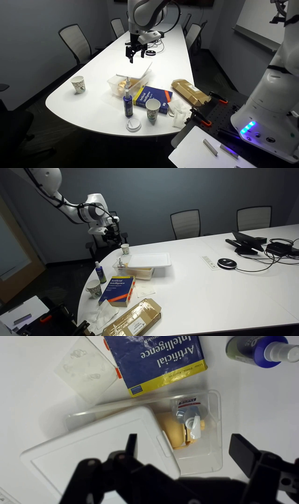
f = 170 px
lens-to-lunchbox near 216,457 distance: 431 millimetres
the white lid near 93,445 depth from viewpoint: 372 millimetres
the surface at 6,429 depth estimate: 517 millimetres
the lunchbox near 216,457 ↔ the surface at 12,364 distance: 563 millimetres
